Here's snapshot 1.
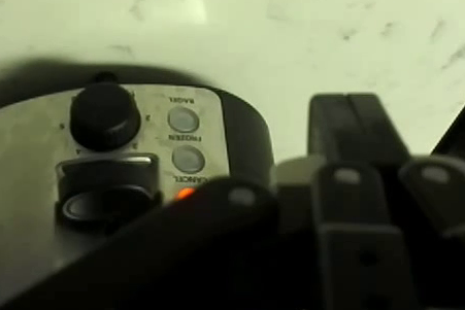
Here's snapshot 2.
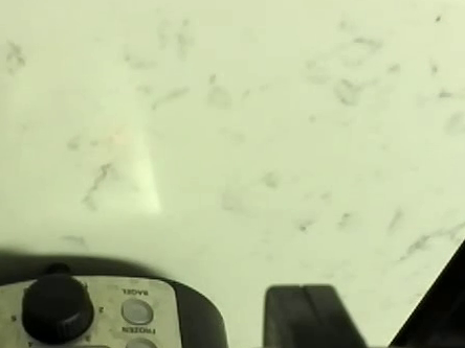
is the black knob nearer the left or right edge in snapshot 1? left
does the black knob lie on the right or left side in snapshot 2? left
